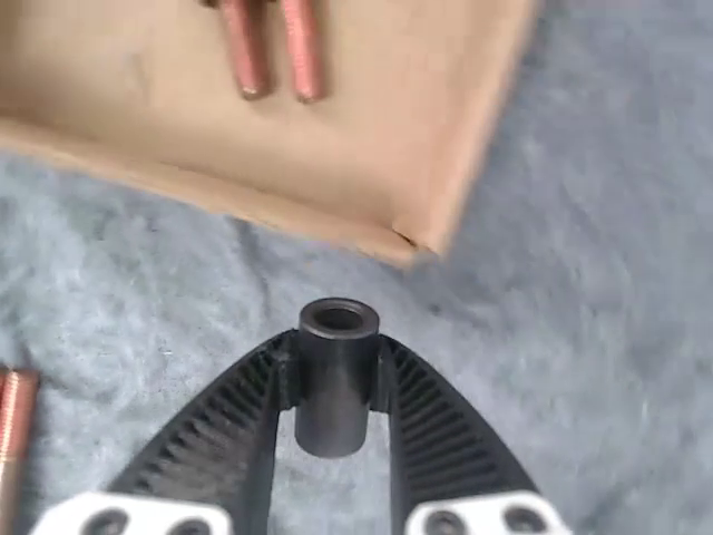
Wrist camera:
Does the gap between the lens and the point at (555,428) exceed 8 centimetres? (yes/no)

Yes.

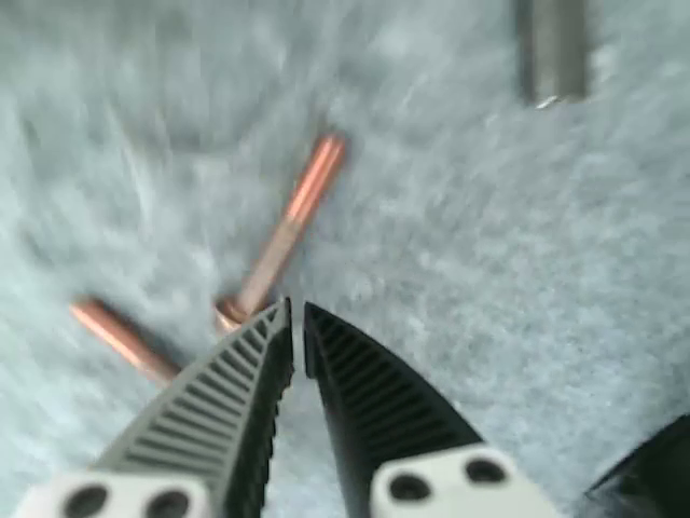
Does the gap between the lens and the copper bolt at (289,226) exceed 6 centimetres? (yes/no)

Yes.

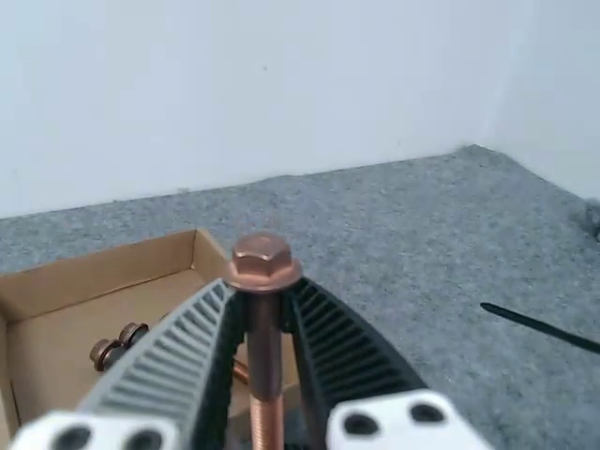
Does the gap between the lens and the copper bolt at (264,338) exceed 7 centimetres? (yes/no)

Yes.

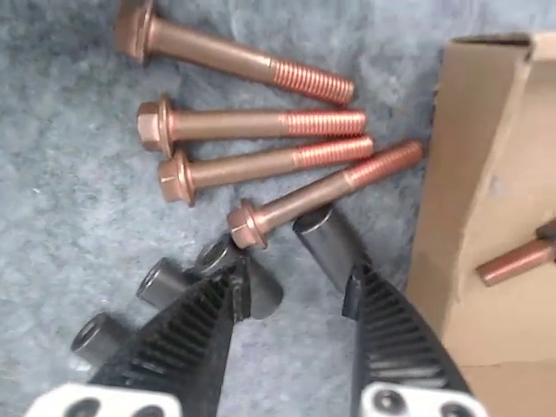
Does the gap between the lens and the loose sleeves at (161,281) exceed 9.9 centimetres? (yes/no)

Yes.

